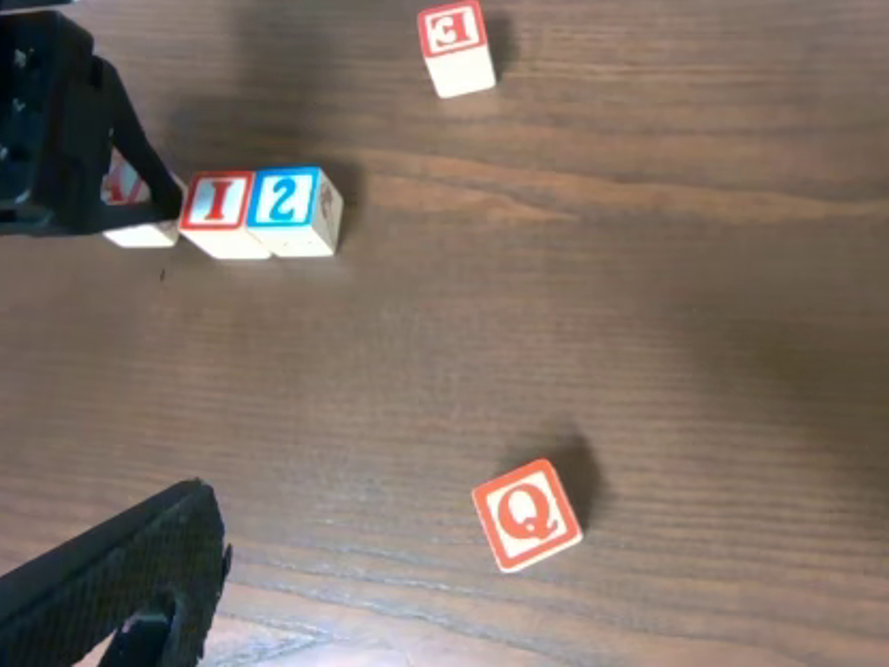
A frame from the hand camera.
How far should the hand move laterally to line up with the pale block seen at (221, 189)? In mm, please. Use signs: + is right.
Answer:
-145
How much further along its pointing direction must the tool tip go to reach the level of the cube seen at (295, 199)? In mm, please.
Answer:
213
I need to line up with the cube seen at (295, 199). How far sideways? In mm, please. Positive means right.
Answer:
-110
After a 500 mm push forward along its pointing axis, is the end effector still shy of the pale block seen at (221, 189)? Yes or no?
Answer:
No.
